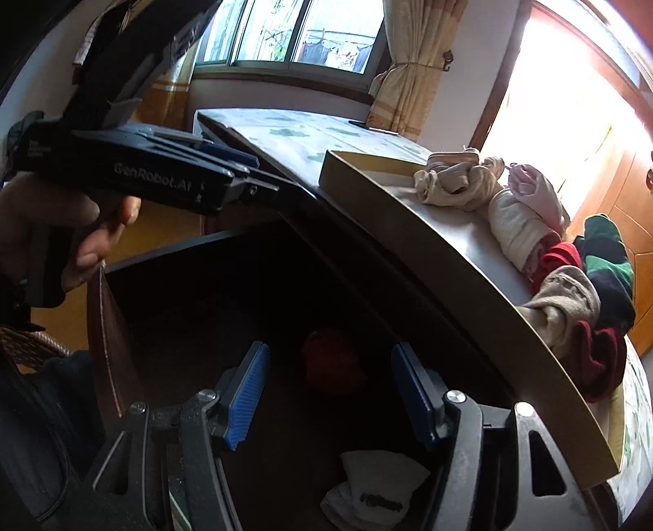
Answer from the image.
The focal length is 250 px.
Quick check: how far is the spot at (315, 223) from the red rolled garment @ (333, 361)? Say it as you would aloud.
twelve centimetres
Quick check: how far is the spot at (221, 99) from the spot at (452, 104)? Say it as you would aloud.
one hundred forty-six centimetres
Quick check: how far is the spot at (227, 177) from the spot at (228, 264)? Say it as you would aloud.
fifteen centimetres
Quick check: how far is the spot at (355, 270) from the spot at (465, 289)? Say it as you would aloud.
eight centimetres
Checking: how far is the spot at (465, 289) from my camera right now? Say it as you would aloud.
twelve centimetres
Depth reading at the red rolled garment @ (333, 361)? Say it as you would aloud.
twenty-two centimetres
